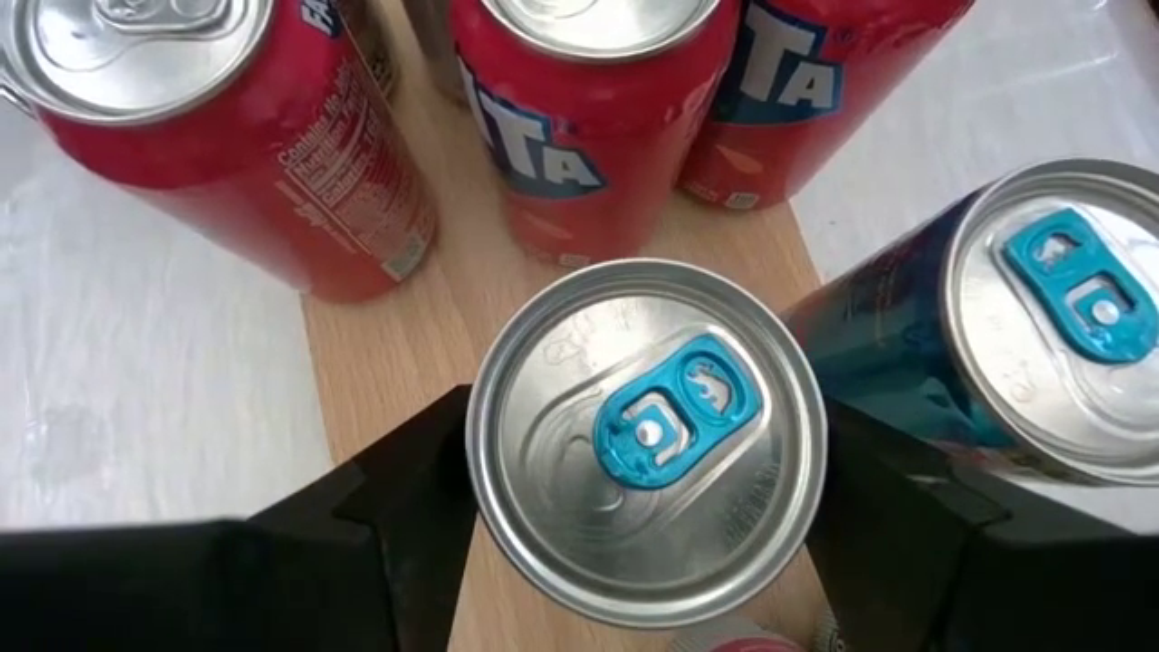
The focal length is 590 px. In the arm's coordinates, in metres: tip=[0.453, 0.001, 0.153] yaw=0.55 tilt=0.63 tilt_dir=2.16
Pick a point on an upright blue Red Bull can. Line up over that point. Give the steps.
Upright blue Red Bull can: pixel (647, 441)
Going straight down, the gripper lands at: (630, 427)
Gap right in the picture ~ 0.000 m
Gap up in the picture ~ -0.005 m
Picture right, in the arm's axes = (cos(yaw), sin(yaw)) = (cos(0.55), sin(0.55)) = (0.853, 0.523)
Picture up, in the arm's axes = (-sin(yaw), cos(yaw)) = (-0.523, 0.853)
Move = gap right * picture right + gap up * picture up = 0.000 * (0.853, 0.523) + (-0.005) * (-0.523, 0.853) = (0.003, -0.004) m
Target = tip + move = (0.453, 0.001) + (0.003, -0.004) = (0.456, -0.003) m
Length of the move = sqrt(0.003**2 + (-0.004)**2) = 0.005 m
Already lined up (within 0.02 m)? 0.005 < 0.02, so yes
